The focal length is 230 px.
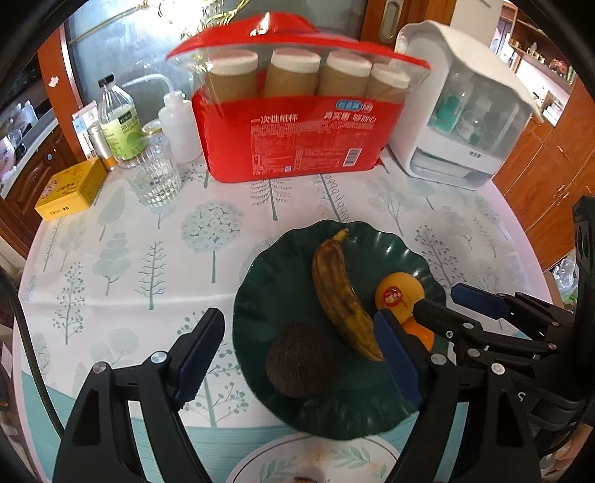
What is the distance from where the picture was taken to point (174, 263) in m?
0.26

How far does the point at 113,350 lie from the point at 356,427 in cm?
28.1

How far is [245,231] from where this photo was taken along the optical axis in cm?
28.7

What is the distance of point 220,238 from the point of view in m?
0.28

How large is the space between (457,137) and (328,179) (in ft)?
0.81

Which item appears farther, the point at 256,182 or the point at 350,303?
the point at 256,182

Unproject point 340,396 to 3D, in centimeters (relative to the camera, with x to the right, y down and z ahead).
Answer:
(4.5, 14.4, 19.2)

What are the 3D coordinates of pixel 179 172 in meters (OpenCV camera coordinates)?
(-0.199, -0.135, 0.337)

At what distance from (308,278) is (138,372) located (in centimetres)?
20.2

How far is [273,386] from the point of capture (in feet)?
0.59

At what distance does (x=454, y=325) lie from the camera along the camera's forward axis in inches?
4.24

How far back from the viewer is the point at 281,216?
0.995 feet

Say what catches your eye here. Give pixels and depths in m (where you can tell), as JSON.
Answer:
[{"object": "red sticker", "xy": [398, 295], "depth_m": 0.203}, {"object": "white appliance", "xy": [468, 115], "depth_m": 0.252}, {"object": "browned banana", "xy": [340, 293], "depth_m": 0.212}, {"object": "dark avocado", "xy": [303, 364], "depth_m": 0.161}, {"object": "white plate", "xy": [308, 464]}, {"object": "dark green scalloped plate", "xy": [405, 256], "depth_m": 0.263}]

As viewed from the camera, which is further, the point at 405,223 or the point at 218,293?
the point at 405,223

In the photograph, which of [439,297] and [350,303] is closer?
[350,303]

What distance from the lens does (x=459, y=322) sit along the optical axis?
107mm

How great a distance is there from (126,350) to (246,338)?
0.503ft

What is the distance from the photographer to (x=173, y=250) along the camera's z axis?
26.3 cm
